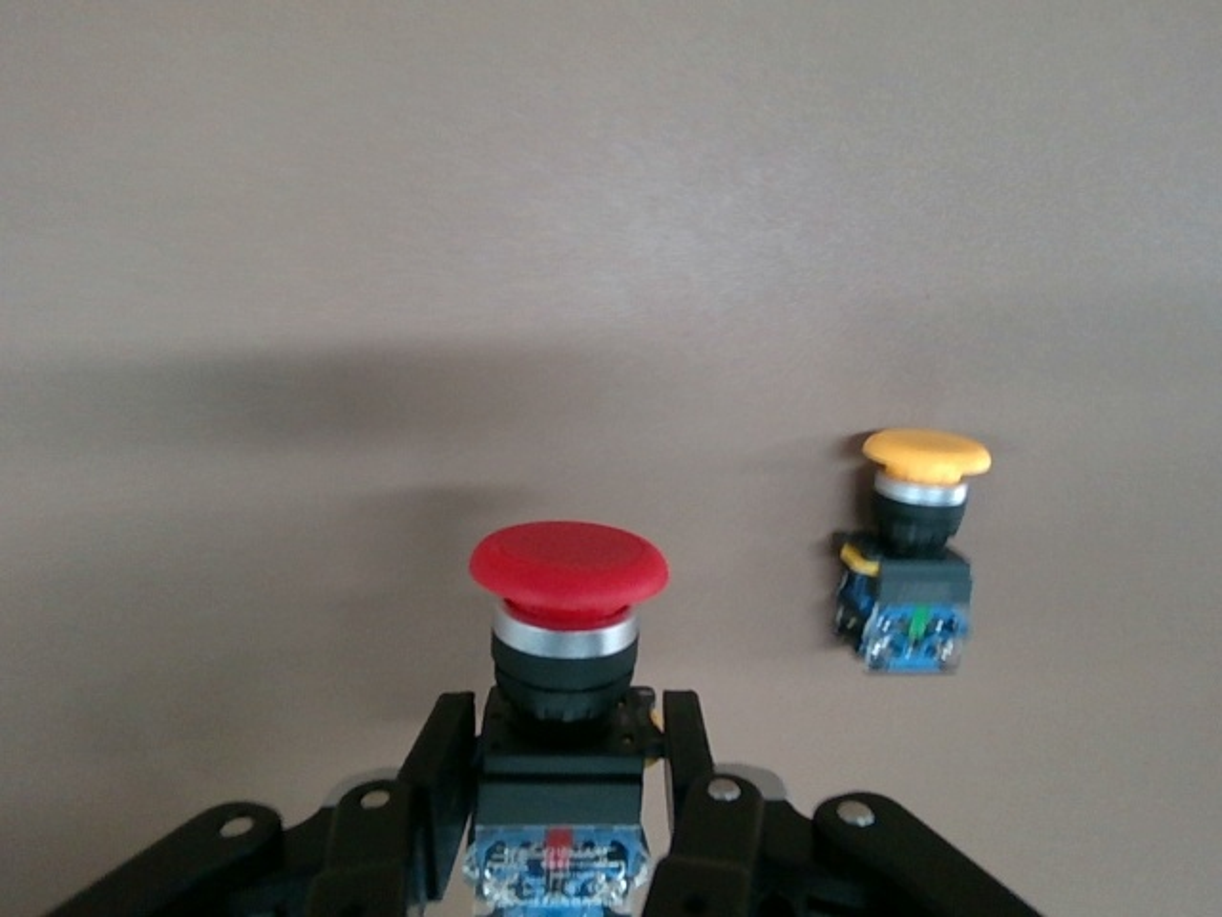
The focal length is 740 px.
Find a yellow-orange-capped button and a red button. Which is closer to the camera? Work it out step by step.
Yellow-orange-capped button: pixel (923, 457), depth ≈ 23.1 cm
Red button: pixel (562, 574), depth ≈ 14.1 cm
Depths: 14.1 < 23.1
Answer: red button
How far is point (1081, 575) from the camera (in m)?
0.276
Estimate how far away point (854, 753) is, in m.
0.280
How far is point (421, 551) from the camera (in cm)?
24.7
